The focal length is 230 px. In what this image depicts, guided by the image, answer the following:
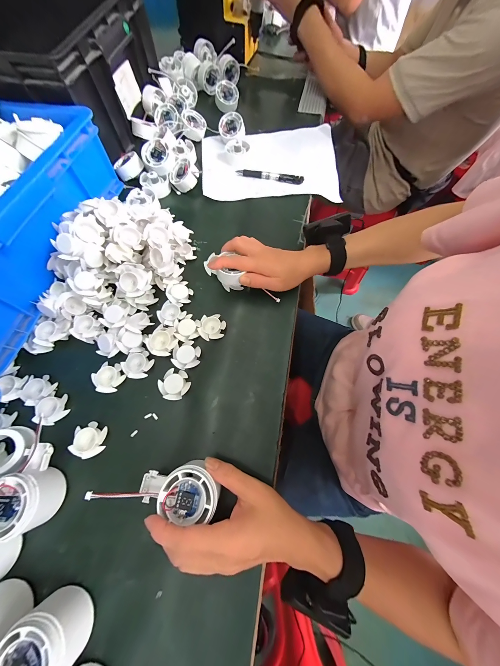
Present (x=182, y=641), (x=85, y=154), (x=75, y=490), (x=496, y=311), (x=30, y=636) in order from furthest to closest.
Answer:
1. (x=85, y=154)
2. (x=75, y=490)
3. (x=182, y=641)
4. (x=30, y=636)
5. (x=496, y=311)

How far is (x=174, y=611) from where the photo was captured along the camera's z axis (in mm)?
230

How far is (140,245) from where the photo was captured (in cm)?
34.8

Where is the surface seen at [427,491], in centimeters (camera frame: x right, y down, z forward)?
(13.1, 11.7, 16.7)

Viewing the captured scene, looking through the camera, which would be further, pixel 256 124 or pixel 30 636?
pixel 256 124

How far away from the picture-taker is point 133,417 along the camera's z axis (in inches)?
11.94

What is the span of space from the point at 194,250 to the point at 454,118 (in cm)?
68.9

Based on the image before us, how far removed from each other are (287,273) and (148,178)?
0.345m

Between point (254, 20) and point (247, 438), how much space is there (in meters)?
0.966

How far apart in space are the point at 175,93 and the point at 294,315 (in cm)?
59.7

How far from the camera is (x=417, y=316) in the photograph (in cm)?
19.3

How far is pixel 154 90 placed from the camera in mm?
503

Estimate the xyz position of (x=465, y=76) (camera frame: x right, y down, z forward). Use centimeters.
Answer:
(42.6, -50.8, 44.6)

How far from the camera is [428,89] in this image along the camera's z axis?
1.546ft

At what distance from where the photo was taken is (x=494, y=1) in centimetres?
38.3

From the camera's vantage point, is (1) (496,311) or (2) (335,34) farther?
(2) (335,34)

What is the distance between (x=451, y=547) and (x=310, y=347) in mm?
404

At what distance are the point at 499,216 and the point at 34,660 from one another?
558mm

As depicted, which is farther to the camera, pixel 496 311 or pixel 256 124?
pixel 256 124

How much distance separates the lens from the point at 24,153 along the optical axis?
12.46 inches

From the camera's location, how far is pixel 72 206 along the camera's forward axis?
1.217 feet

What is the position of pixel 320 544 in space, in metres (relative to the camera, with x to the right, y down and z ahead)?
(0.070, 0.210, 0.224)

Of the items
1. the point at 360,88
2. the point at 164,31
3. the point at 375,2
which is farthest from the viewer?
the point at 164,31
